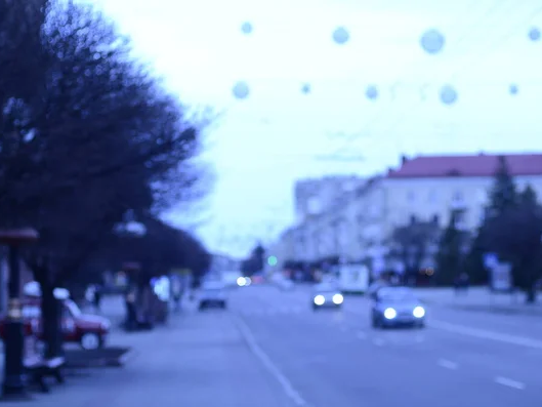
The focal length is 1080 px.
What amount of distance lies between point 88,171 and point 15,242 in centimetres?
430

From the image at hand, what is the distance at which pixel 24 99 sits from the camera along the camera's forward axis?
12.3 m

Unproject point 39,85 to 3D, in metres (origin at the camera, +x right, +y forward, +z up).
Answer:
(-2.56, 11.92, 1.30)

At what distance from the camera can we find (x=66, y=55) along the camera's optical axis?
12.2 m

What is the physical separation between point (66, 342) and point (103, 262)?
29.6 feet

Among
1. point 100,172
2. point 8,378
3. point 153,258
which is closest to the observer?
point 100,172

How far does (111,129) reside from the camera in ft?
45.2

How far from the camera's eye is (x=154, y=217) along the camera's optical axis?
24.5 m

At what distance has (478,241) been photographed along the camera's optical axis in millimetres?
78459

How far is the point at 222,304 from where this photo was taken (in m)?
72.9

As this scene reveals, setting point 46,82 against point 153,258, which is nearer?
point 46,82

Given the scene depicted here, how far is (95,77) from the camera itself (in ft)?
42.1

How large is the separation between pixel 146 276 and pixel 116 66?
1555 inches

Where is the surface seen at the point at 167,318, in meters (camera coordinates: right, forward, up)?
(-5.39, 56.24, -5.98)

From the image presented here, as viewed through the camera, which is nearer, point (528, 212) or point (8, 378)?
point (8, 378)

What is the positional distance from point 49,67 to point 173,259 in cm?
4381

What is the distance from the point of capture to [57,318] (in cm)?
2518

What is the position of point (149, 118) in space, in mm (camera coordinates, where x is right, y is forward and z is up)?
(-1706, 15099, 1190)

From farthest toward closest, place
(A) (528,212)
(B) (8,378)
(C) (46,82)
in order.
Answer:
(A) (528,212)
(B) (8,378)
(C) (46,82)

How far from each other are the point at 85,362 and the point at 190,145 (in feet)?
32.9

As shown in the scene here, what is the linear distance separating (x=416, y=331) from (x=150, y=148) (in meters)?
24.6

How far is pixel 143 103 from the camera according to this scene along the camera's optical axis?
14.2m

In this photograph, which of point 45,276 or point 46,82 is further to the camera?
point 45,276
